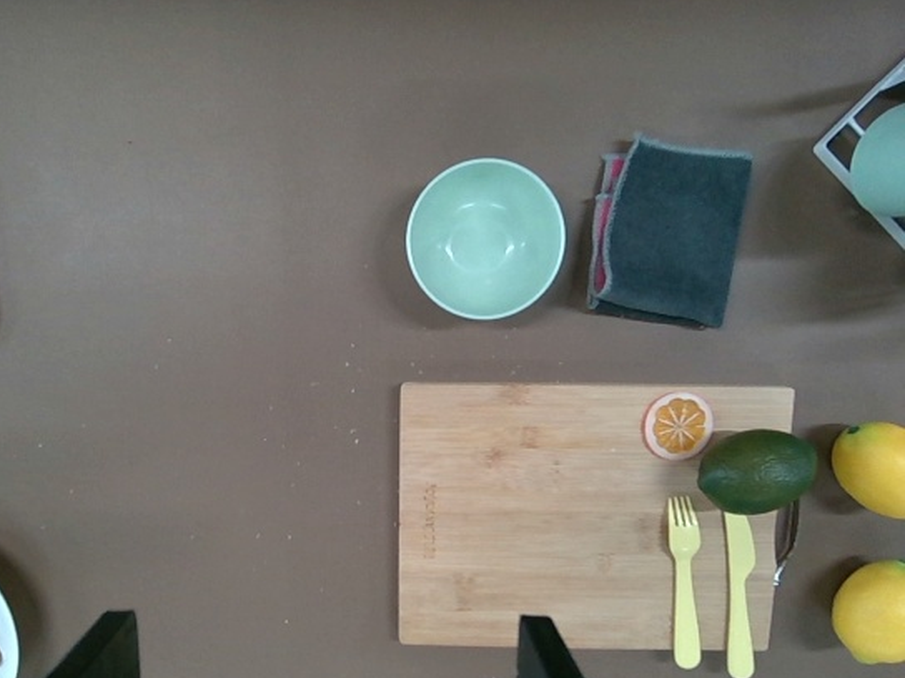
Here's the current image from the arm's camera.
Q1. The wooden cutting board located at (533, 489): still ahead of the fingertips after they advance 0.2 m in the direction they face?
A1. Yes.

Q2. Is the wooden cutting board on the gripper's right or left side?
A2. right

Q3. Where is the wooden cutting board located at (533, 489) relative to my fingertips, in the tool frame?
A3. 0.149 m to the right / 0.066 m down / 0.386 m forward.

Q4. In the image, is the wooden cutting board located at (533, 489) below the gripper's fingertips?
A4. No.

